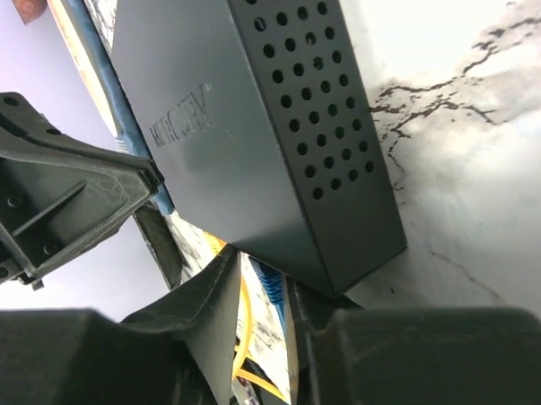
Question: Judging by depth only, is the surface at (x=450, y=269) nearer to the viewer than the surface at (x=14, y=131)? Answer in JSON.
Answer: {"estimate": true}

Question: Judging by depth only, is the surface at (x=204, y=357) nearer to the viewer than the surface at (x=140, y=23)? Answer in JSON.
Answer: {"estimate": true}

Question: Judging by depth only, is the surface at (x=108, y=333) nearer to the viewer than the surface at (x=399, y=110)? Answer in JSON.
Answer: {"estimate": true}

